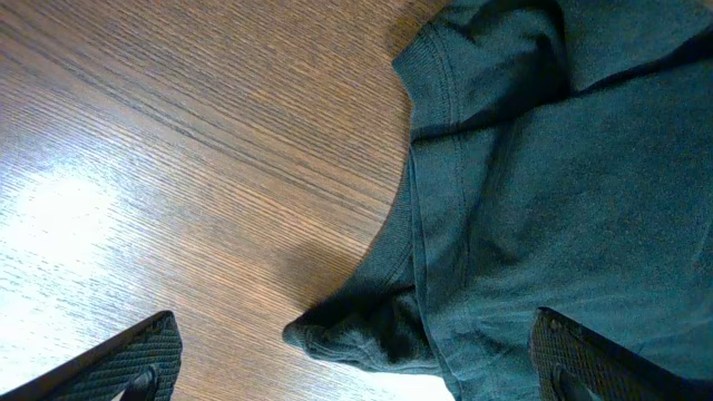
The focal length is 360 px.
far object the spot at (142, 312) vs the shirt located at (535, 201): The spot at (142, 312)
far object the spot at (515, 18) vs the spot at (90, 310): The spot at (90, 310)
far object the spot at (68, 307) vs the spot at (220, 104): The spot at (68, 307)
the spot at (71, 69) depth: 18.0 cm
